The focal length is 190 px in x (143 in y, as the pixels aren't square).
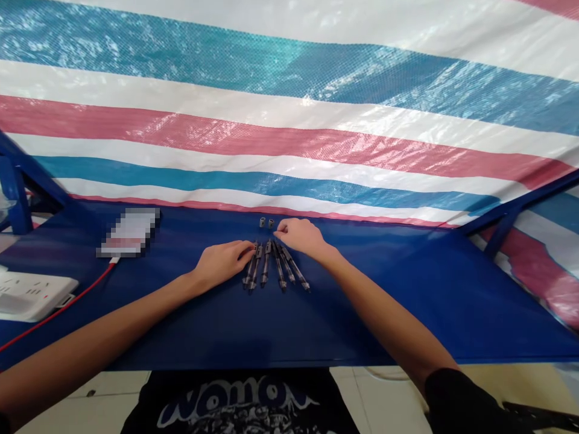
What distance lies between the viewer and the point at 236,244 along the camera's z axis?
33.6 centimetres

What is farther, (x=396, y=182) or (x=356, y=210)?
(x=356, y=210)

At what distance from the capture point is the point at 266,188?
45.5 cm

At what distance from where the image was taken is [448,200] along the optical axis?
54.9 centimetres

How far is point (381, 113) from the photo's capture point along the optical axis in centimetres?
32.9

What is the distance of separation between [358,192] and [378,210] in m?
0.12

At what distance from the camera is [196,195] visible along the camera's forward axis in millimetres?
464

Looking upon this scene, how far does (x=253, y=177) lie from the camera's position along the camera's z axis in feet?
1.41

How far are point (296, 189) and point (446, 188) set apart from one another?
363 mm

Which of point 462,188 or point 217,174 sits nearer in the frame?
point 217,174

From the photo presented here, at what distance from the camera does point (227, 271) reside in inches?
12.30

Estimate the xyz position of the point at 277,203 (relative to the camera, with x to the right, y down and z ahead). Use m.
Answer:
(-0.032, -0.048, 0.497)

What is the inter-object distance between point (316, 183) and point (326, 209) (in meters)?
0.11

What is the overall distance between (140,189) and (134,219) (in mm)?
97

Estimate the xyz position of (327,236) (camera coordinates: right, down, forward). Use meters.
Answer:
(0.124, 0.083, 0.632)

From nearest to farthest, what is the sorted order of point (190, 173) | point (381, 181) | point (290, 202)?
point (190, 173)
point (381, 181)
point (290, 202)

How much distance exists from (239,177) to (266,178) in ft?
0.20

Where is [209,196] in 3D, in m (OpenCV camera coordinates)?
(-0.205, -0.069, 0.472)

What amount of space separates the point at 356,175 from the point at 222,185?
30.5 centimetres

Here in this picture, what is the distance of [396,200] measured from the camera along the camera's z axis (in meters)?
0.50

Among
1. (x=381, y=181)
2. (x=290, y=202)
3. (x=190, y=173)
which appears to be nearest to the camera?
(x=190, y=173)

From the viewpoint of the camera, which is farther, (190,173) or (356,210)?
(356,210)

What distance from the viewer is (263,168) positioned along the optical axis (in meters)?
0.40
